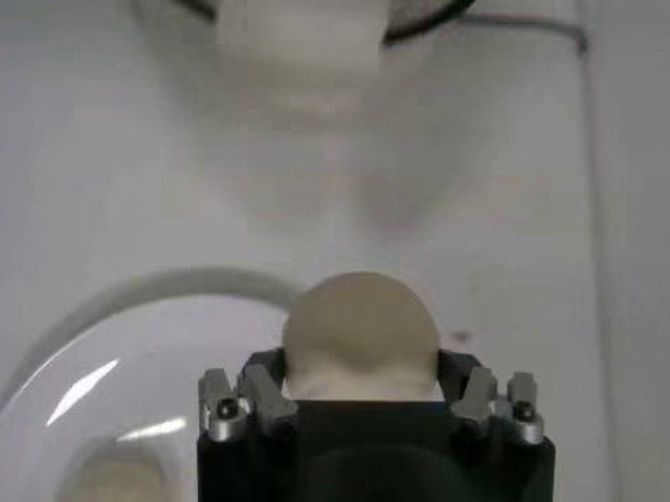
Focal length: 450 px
Operator: Camera-to-pixel (x=11, y=51) range?
Robot: Approx. 38.3 cm.
Operator: From the camera, how far is pixel (x=644, y=457)?
Robot: Approx. 38.0 cm.
Operator: What's the camera's distance to the plate at pixel (x=48, y=408)?
Robot: Approx. 33.0 cm.
Operator: Taking 30 cm as the threshold, is pixel (x=362, y=411) beyond it from the camera?
Robot: No.
Operator: From where this photo was taken, how far away is pixel (x=231, y=239)?
Robot: Approx. 38.8 cm.
Operator: Work out how far pixel (x=246, y=468) is from the camera's viewpoint.
Robot: Approx. 13.2 cm.
Operator: For pixel (x=363, y=268) and pixel (x=318, y=441), which is farther from the camera?
Robot: Pixel (x=363, y=268).
